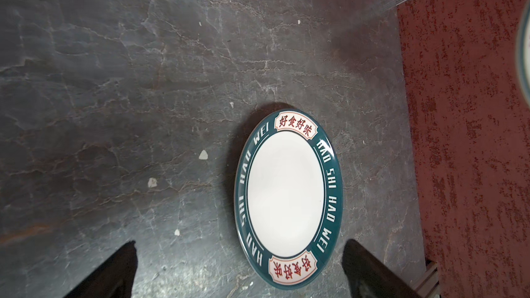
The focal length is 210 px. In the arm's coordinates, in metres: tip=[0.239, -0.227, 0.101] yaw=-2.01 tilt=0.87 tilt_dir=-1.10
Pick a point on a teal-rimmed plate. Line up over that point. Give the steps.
Teal-rimmed plate: at (288, 189)
Going straight down, the gripper lands at: (169, 220)
Error right in the image ≈ 0.138 m
Error up in the image ≈ 0.017 m
Image right, in the arm's axes = (cos(yaw), sin(yaw)) = (cos(-2.01), sin(-2.01)) = (-0.425, -0.905)
Image up, in the arm's axes = (-sin(yaw), cos(yaw)) = (0.905, -0.425)
Move = error right · image right + error up · image up = 0.138 · (-0.425, -0.905) + 0.017 · (0.905, -0.425) = (-0.043, -0.132) m
Goal = tip + move = (0.239, -0.227) + (-0.043, -0.132) = (0.196, -0.359) m
Distance to move = √((-0.043)² + (-0.132)²) = 0.139 m
Lined up already (within 0.02 m)? 0.139 ≥ 0.02, so no
